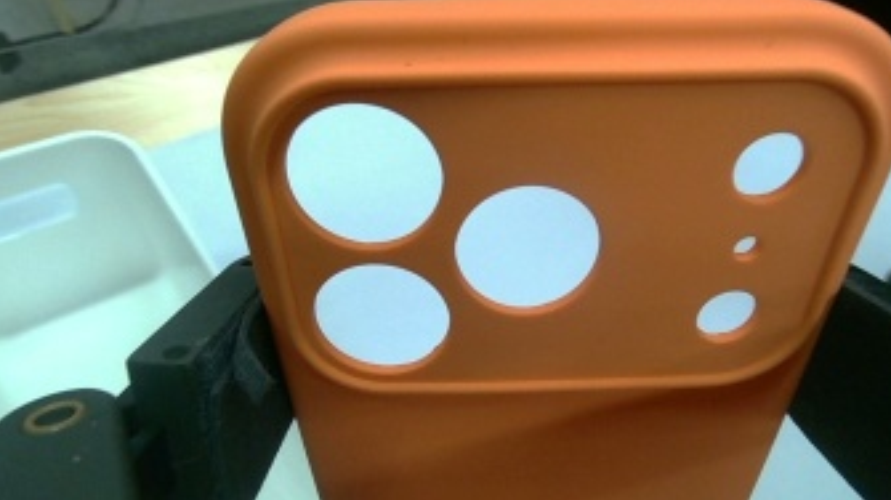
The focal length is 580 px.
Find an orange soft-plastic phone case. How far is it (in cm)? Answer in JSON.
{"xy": [538, 458], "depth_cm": 8.9}
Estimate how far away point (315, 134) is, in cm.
40.6
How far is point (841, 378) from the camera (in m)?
0.079
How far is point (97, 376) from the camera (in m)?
0.281
